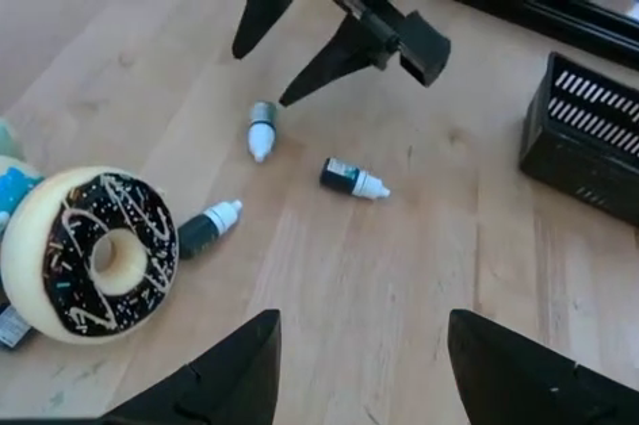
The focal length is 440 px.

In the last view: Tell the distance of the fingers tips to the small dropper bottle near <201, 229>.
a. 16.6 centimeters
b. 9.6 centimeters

a

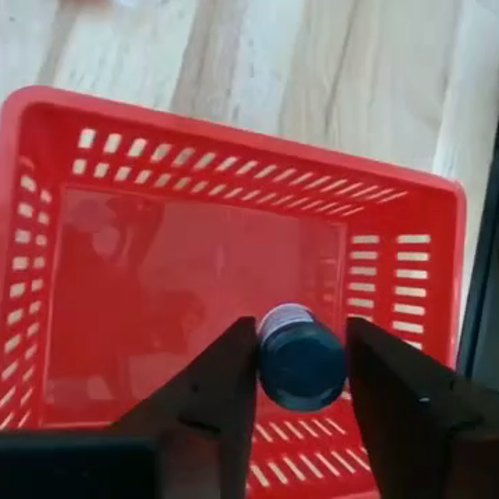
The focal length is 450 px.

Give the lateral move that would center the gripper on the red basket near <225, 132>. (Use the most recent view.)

left: 1.9 centimeters

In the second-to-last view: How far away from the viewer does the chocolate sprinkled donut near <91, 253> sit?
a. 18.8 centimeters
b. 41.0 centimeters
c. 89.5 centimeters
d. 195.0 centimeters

a

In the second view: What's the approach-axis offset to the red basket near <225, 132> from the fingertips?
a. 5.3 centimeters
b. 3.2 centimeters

b

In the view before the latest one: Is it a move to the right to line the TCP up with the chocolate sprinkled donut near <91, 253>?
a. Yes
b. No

b

